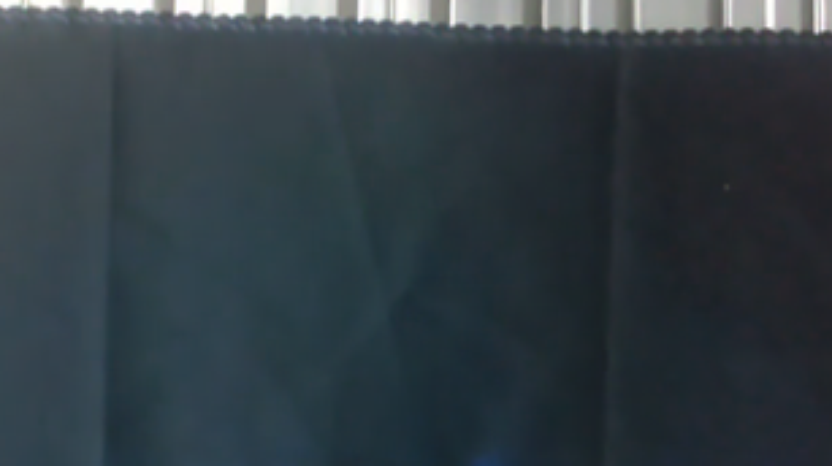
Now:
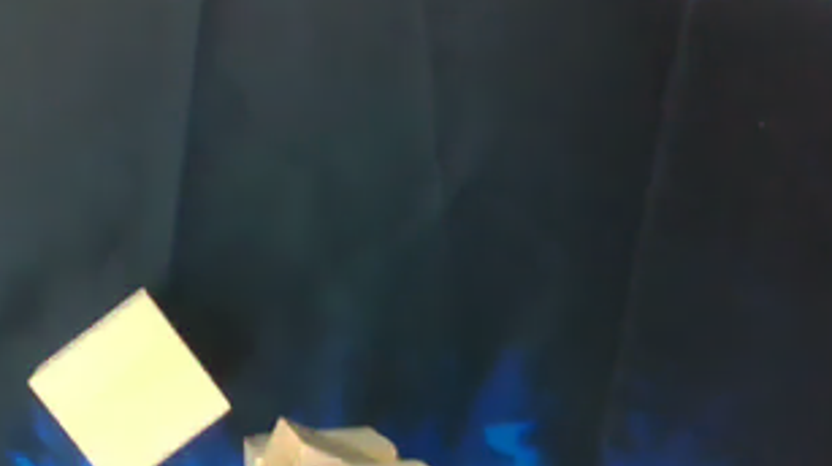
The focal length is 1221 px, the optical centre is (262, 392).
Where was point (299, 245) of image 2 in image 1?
[239, 371]
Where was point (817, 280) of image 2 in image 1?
[821, 346]
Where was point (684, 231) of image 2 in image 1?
[658, 310]
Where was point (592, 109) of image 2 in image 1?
[534, 195]
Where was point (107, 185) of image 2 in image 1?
[33, 333]
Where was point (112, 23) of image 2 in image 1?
[24, 172]
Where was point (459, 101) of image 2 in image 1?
[390, 204]
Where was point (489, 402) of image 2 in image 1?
out of view
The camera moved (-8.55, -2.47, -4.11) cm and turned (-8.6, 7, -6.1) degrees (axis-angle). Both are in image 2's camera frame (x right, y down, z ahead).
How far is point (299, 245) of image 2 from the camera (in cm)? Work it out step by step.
Same point in image 1: (239, 371)
Lens distortion: small
With the camera's turn undone = (239, 371) rotated by (8.6, -7, 6.1) degrees = (100, 174)
Shift in x = 100 - 299 = -199 px
Pixels from centre = 100 - 262 = -162 px
Depth = (focal length * move right - pixels from centre * move ahead) / shift = (1221 * (-8.55) - (-162) * (-4.11)) / (-199) = (-10439.55 - 665.82) / (-199) = -11105.37 / (-199) = 55.8 cm
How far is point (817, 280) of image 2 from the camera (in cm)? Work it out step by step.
Same point in image 1: (821, 346)
Lens distortion: small
With the camera's turn undone = (821, 346) rotated by (8.6, -7, 6.1) degrees = (667, 217)
Shift in x = 667 - 817 = -150 px
Pixels from centre = 667 - 262 = 405 px
Depth = (focal length * move right - pixels from centre * move ahead) / shift = (1221 * (-8.55) - 405 * (-4.11)) / (-150) = (-10439.55 - (-1664.55)) / (-150) = -8775 / (-150) = 58.5 cm
